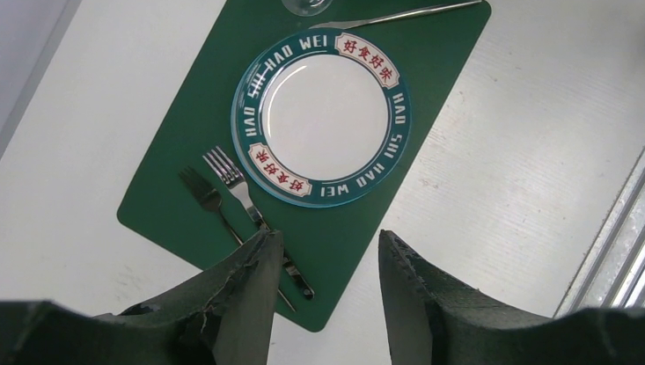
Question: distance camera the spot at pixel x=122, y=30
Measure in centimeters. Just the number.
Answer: 50.2

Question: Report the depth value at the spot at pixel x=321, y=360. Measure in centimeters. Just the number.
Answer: 46.0

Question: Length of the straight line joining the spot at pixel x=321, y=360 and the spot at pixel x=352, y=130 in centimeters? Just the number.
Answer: 28.0

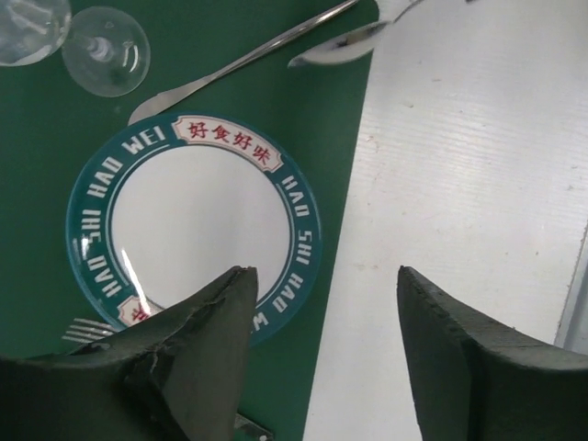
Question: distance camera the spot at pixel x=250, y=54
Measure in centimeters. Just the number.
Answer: 33.1

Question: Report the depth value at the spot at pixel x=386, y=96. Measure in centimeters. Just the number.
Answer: 33.6

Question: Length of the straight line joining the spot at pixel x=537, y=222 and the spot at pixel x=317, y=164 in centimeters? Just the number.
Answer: 21.1

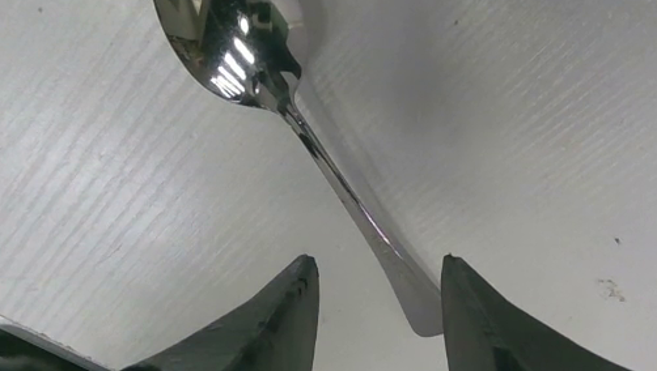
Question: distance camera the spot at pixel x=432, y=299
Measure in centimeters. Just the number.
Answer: 21.5

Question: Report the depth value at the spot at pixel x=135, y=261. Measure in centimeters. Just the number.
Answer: 21.1

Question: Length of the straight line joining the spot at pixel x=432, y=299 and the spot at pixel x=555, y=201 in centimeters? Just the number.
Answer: 6.1

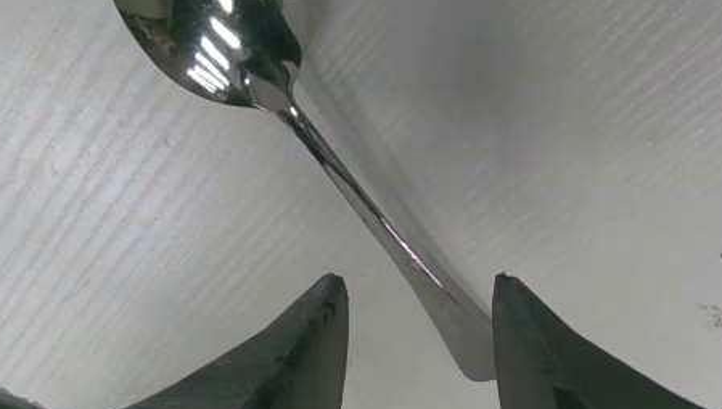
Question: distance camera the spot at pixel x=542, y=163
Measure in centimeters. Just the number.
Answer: 17.0

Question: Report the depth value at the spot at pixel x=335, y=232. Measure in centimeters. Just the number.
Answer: 18.7

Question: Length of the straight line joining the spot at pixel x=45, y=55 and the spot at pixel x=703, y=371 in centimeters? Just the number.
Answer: 20.6

